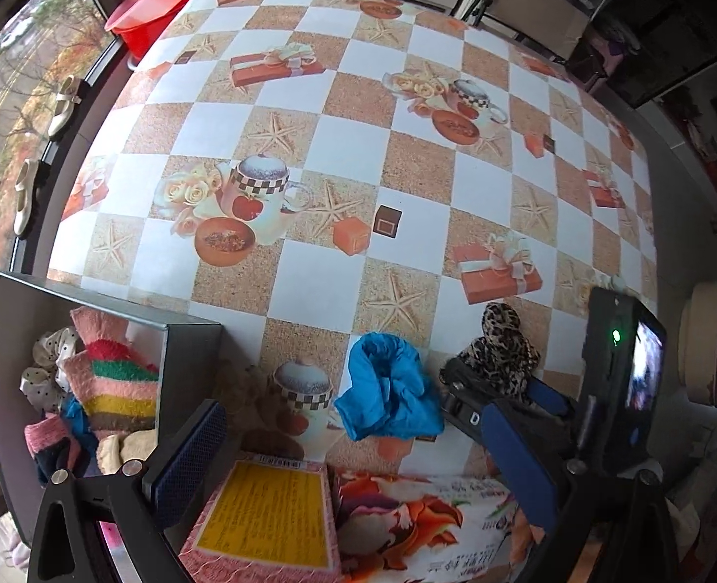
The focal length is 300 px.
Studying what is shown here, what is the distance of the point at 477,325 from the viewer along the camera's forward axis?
248mm

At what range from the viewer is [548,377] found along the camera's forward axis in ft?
0.832

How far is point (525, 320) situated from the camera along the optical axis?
0.255 metres

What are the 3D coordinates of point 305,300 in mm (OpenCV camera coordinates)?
(-40, 7, 229)

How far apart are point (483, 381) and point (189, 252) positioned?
240 millimetres

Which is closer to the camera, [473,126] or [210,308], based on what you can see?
[210,308]

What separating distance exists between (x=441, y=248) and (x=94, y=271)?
31.6 centimetres

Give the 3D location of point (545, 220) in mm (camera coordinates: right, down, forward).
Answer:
(195, -78, 269)

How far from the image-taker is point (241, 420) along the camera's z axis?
21.3 cm

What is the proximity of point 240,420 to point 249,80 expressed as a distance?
1.035 ft

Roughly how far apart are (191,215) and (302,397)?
17.5cm

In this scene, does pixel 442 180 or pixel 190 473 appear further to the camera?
pixel 442 180

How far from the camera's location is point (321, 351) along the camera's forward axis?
0.227 metres

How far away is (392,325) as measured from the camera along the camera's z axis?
0.777ft

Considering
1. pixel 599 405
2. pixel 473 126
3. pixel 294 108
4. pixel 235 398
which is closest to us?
pixel 599 405

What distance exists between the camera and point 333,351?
229 mm

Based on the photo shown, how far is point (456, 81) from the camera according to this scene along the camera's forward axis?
0.269 metres

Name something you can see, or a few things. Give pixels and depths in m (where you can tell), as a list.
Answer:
- dark storage box (189,353): 0.154 m
- striped sock (119,383): 0.157 m
- table (337,142): 0.244 m
- pink box (262,517): 0.129 m
- dotted scrunchie (48,368)
- blue cloth (387,388): 0.188 m
